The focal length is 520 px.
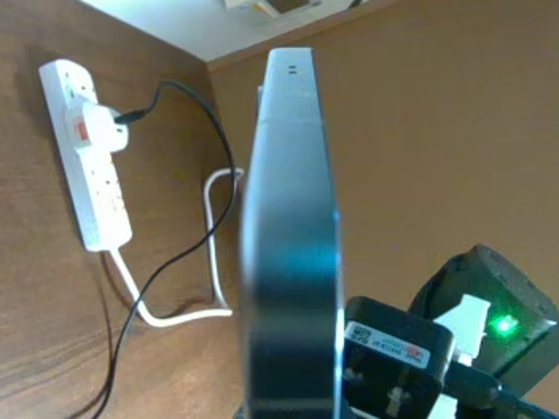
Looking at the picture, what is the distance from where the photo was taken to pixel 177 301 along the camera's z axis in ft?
2.300

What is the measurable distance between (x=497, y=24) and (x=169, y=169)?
0.573m

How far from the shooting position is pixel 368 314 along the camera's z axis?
192 millimetres

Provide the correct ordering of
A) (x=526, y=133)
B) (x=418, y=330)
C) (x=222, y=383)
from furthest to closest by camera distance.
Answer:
(x=526, y=133)
(x=222, y=383)
(x=418, y=330)

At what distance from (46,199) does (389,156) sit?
1.889 feet

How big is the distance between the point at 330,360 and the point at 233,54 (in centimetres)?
100.1

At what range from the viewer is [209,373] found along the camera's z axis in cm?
72.9

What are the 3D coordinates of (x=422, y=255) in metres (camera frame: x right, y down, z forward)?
(0.250, 0.081, 0.889)

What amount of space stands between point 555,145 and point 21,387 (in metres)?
0.801

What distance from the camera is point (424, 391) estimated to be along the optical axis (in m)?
0.180

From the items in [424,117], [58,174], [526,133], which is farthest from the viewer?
[424,117]

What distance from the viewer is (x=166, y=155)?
77.6 centimetres

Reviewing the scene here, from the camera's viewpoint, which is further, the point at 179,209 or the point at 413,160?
the point at 413,160

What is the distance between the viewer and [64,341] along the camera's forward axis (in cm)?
49.6

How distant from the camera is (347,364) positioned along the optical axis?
193mm

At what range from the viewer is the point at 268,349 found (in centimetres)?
5.4

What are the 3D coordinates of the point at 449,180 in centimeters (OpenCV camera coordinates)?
(29.0, -4.8, 87.1)

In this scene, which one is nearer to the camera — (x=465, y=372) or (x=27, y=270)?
(x=465, y=372)

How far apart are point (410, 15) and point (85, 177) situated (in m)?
0.619

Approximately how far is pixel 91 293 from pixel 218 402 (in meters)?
0.285

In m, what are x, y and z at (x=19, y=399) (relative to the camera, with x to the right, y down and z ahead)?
(-0.218, 0.160, 0.433)

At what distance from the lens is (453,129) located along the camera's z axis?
86.7 centimetres

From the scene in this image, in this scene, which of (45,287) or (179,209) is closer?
(45,287)
